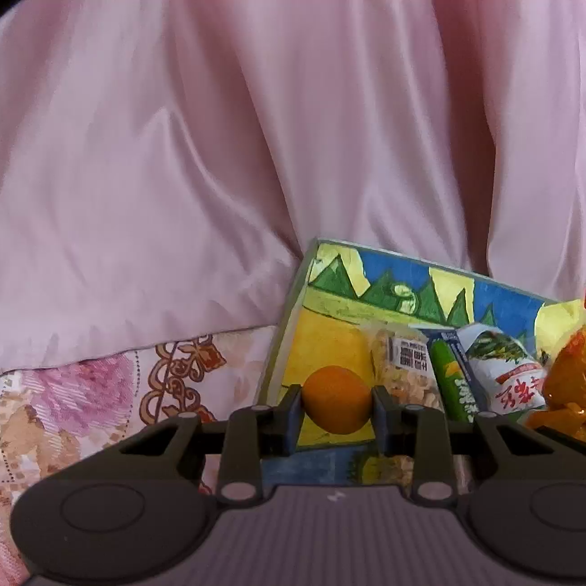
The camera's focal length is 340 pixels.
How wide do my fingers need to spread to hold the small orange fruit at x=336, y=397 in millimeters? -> about 30 mm
